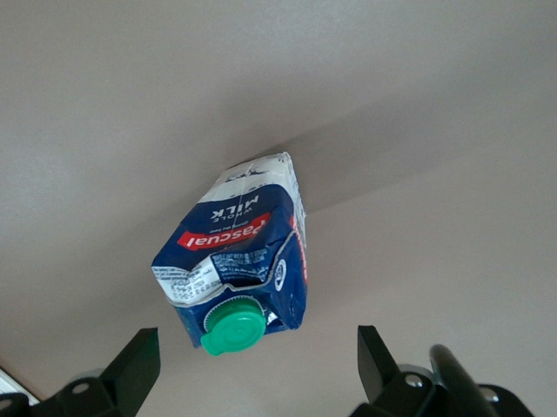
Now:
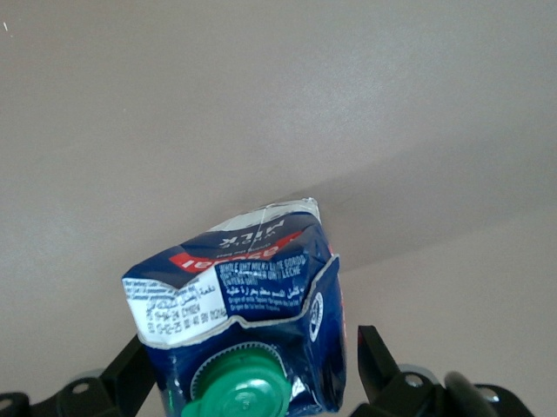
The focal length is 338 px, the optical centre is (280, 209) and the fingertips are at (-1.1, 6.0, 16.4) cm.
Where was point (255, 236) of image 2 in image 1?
[237, 210]
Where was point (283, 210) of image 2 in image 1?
[258, 181]
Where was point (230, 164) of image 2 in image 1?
[212, 127]
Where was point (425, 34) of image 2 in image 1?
out of view
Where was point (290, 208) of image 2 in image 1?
[264, 178]
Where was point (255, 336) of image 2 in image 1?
[240, 293]
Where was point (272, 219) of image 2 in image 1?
[250, 191]
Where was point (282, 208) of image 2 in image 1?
[258, 177]
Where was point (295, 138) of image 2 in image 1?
[268, 100]
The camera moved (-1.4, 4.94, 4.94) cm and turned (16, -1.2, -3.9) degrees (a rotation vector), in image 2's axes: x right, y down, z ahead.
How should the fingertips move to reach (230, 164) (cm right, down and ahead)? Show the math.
Match in image 1: (212, 127)
Lens distortion: small
With the camera's turn undone = (212, 127) rotated by (-16, 1.2, 3.9) degrees = (224, 219)
Shift in y = 219 - 164 = 55 px
Pixels from centre = 219 - 209 = 10 px
Depth = (focal length × move down - pixels from centre × move ahead) / shift = (338 × 4.94 - 10 × 4.94) / 55 = (1669.72 - 49.4) / 55 = 1620.32 / 55 = 29.5 cm
Right of the camera = (x - centre x) × depth / focal length = (230 - 280) × 29.5 / 338 = -4.4 cm
Down from the camera = (y - centre y) × depth / focal length = (164 - 209) × 29.5 / 338 = -3.9 cm
Offset = (right, down, depth) - fingertips = (-4.4, -3.9, 29.5) - (-1.1, 6.0, 16.4) = (-3.3, -9.9, 13.1) cm
If I closed now, would that point be between the fingertips? no
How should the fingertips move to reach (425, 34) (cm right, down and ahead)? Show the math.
Match in image 1: out of view, so can't triangulate
Depth by eye ≈ 27.6 cm
Right of the camera ≈ 12.0 cm
Down from the camera ≈ -14.6 cm
Offset = (right, down, depth) - fingertips = (12.0, -14.6, 27.6) - (-1.1, 6.0, 16.4) = (13.1, -20.6, 11.2) cm
If I closed now, would that point be between the fingertips? no
